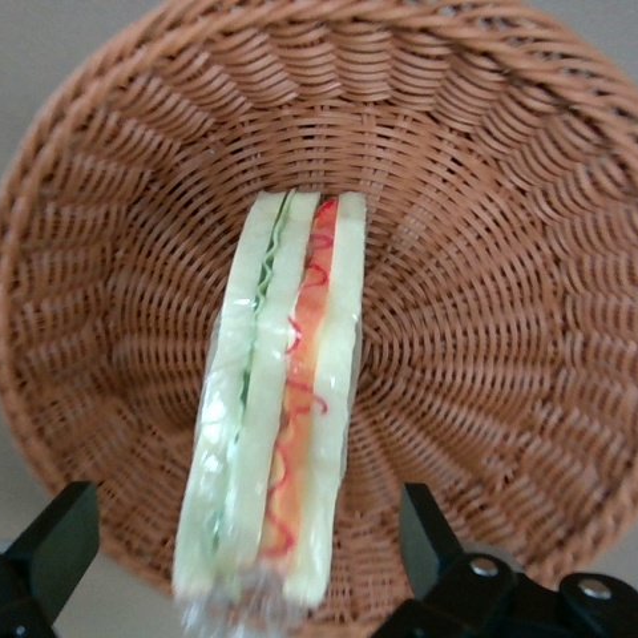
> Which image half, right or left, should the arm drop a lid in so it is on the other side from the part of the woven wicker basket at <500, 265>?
Left.
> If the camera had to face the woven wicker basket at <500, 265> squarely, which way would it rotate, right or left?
Right.
